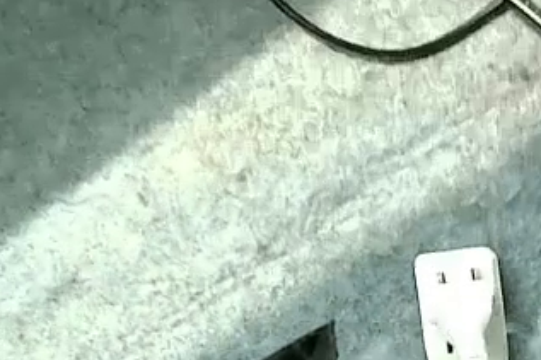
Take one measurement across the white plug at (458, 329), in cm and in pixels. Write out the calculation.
True size ≈ 3.0 cm
Edges: (423, 334), (505, 324)
Size in pixels = √((505 - 423)² + (334 - 324)²) = 83 px
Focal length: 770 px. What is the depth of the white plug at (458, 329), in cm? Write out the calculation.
Depth = focal length · true size / size in pixels = 770 · 3.0 / 83 = 27.8 cm
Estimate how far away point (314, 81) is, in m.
0.285
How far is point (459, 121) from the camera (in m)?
0.283
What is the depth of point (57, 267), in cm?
29.4
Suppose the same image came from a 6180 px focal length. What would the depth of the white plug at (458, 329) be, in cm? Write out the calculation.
Depth = focal length · true size / size in pixels = 6180 · 3.0 / 83 = 223.4 cm
